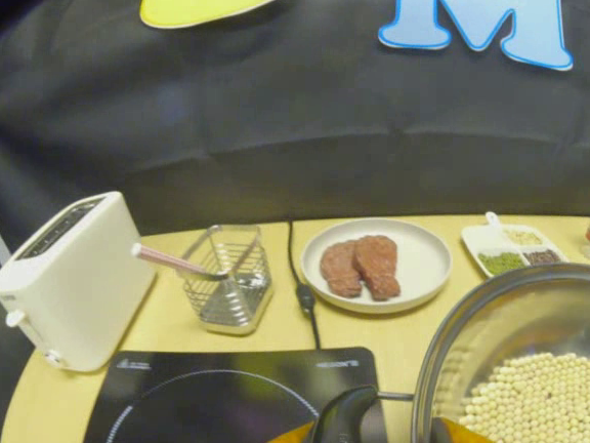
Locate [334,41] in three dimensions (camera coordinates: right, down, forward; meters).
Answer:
(0.037, -0.302, 0.413)

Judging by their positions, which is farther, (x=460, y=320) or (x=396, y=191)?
(x=396, y=191)

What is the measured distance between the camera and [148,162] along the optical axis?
547mm

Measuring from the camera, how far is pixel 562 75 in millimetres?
342

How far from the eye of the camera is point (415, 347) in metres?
0.274

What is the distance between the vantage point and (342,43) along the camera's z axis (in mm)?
411

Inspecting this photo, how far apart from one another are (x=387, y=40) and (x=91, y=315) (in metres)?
0.517

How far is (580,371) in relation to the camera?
0.146m

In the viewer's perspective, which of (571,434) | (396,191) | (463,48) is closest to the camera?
(571,434)

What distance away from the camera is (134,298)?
357 mm

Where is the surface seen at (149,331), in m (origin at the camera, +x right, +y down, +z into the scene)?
(-0.176, 0.132, 0.336)

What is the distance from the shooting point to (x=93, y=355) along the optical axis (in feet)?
0.891

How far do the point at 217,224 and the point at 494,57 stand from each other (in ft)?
1.842

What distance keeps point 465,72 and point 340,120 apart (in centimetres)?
20.9

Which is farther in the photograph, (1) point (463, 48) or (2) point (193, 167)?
(2) point (193, 167)

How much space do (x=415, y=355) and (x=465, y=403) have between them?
11.8 centimetres

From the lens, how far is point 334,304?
332mm

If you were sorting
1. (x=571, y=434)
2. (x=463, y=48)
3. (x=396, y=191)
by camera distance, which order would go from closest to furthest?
(x=571, y=434) → (x=463, y=48) → (x=396, y=191)

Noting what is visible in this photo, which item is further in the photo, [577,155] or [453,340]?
[577,155]

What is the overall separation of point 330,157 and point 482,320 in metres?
0.391

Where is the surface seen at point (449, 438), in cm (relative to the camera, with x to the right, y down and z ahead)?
(5.6, 9.4, 9.0)

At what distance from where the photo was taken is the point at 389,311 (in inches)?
12.07

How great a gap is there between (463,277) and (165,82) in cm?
55.8
